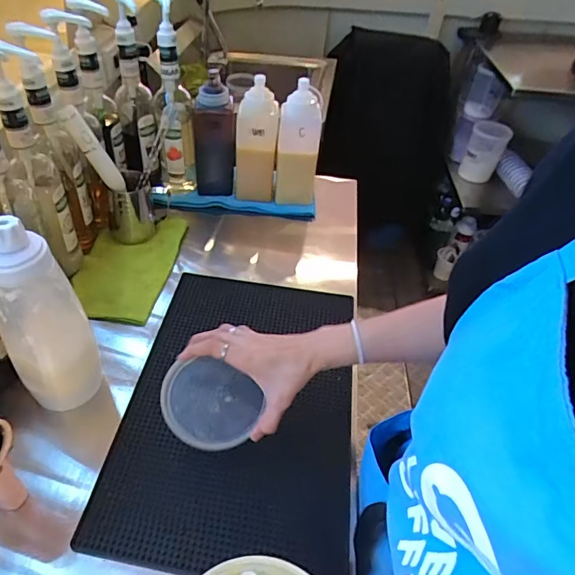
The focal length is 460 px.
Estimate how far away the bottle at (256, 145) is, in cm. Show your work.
Endpoints: (260, 74), (252, 200)
Physical span: about 25.2 cm
Span in the image = sqrt((260 - 252)^2 + (200 - 74)^2) = 126 px
Depth = focal length * physical span / span in the image = 460 * 25.2 / 126 = 92.0 cm
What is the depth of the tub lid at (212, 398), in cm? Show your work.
Endpoints: (160, 404), (265, 404)
Physical span: about 12.8 cm
Span in the image = 265 - 160 = 105 px
Depth = focal length * physical span / span in the image = 460 * 12.8 / 105 = 56.1 cm
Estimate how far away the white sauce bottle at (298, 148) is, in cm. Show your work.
Endpoints: (305, 77), (293, 204)
Physical span: about 24.7 cm
Span in the image = sqrt((305 - 293)^2 + (204 - 77)^2) = 128 px
Depth = focal length * physical span / span in the image = 460 * 24.7 / 128 = 88.8 cm
